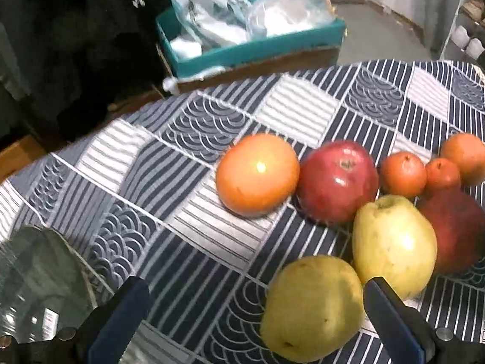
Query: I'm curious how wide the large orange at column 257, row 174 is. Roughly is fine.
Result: Roughly 64 mm.
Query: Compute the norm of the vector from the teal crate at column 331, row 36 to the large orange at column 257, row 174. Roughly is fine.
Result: Roughly 424 mm.
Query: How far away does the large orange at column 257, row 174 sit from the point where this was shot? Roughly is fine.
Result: Roughly 176 mm.
